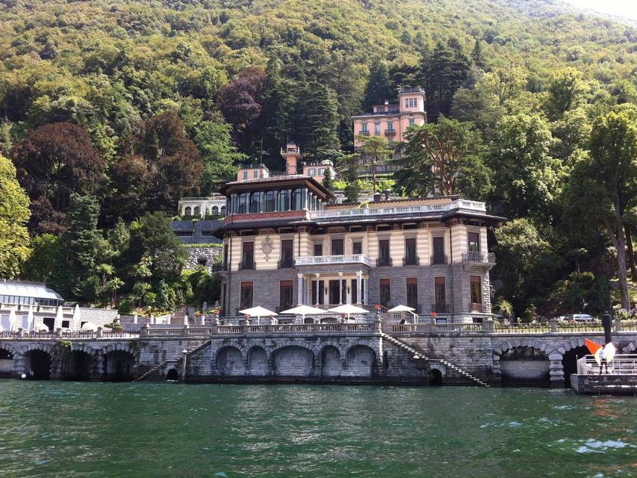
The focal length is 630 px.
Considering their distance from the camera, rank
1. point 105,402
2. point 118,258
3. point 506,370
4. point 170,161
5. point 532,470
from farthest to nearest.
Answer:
point 170,161 > point 118,258 > point 506,370 > point 105,402 > point 532,470

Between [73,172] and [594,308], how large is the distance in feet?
177

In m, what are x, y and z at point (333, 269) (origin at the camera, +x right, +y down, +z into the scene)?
(1.11, 2.26, 47.08)

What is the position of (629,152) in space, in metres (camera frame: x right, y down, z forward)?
(22.30, -6.18, 45.42)

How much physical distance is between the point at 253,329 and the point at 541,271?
24.5 m

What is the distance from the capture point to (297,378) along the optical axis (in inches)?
1549

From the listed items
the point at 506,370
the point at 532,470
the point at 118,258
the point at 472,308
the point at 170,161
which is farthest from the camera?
the point at 170,161

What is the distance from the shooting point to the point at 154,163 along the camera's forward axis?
250ft

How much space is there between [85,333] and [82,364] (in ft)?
9.75

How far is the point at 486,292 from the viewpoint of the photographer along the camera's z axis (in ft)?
149

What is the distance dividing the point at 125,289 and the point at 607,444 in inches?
1939

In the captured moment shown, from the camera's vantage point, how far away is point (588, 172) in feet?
154

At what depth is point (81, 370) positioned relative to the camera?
45392 mm

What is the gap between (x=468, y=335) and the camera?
37.5 m

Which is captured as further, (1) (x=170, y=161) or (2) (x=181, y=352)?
(1) (x=170, y=161)

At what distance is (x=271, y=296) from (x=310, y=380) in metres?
11.3

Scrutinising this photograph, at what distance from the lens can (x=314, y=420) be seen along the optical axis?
2353 centimetres

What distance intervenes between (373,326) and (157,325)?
16436 millimetres

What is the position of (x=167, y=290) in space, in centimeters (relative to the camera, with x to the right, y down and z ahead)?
(-1388, 471, 5789)

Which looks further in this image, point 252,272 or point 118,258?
point 118,258

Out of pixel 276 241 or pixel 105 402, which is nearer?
pixel 105 402

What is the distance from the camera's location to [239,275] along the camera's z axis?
163 ft

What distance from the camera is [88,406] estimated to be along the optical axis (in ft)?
90.3
